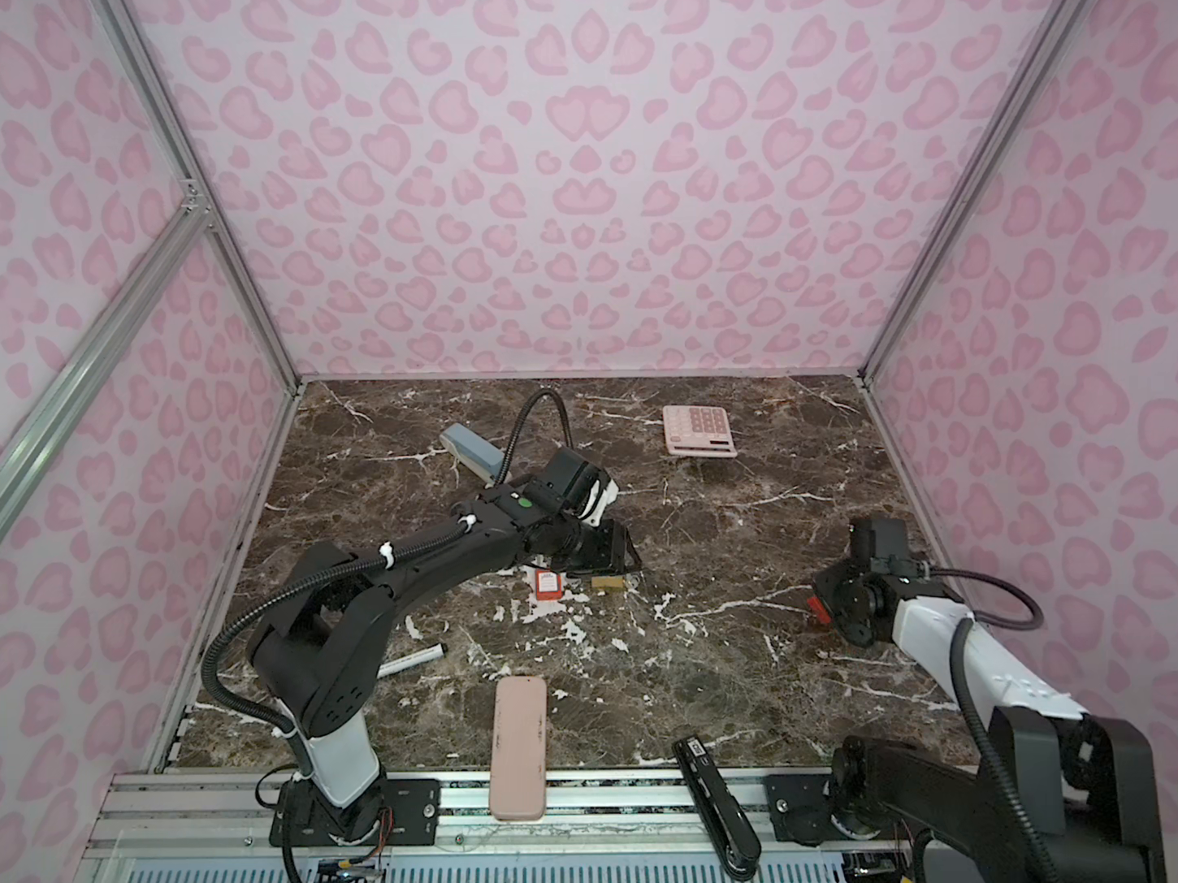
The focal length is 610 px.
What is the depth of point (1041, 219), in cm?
84.9
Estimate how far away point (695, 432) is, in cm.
110.9
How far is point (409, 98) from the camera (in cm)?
87.2
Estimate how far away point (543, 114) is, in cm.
89.0
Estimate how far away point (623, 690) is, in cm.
84.2
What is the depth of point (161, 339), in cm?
88.8
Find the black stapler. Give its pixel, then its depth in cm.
(729, 824), 69.4 cm
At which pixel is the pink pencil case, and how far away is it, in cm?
(519, 699), 81.8 cm
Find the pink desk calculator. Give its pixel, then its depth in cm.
(690, 430), 111.4 cm
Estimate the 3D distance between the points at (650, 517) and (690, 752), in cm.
36.6
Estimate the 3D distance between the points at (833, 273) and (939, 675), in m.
0.758
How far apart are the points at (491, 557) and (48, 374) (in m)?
0.549
